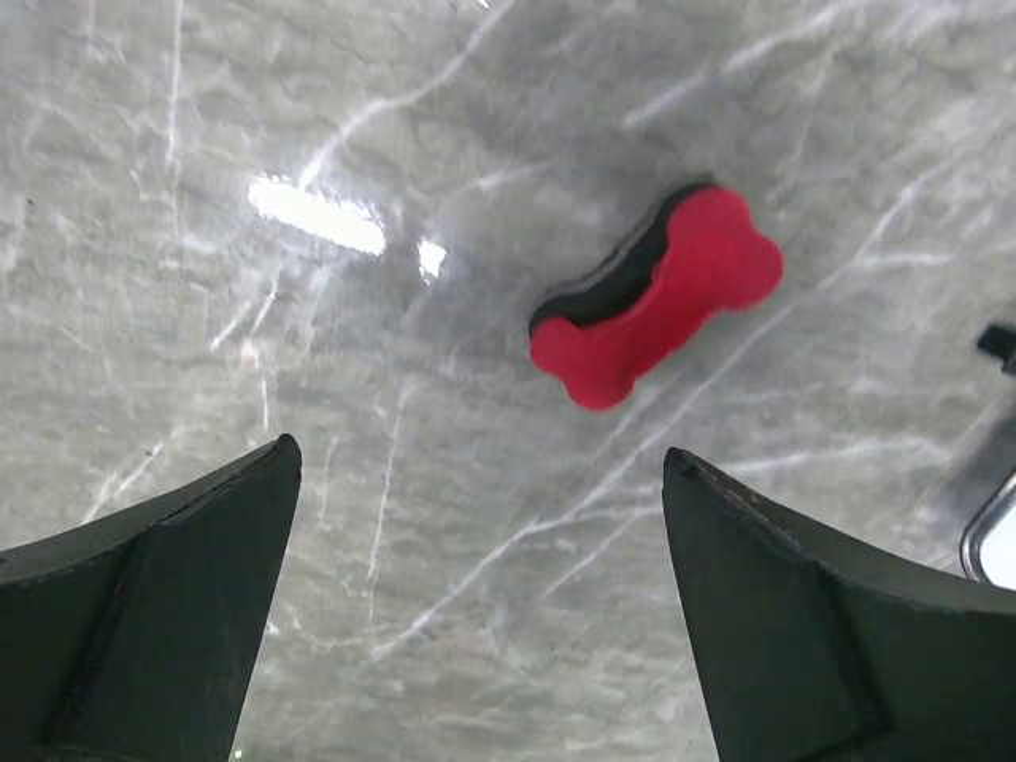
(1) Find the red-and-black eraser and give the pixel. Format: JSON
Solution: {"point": [658, 296]}
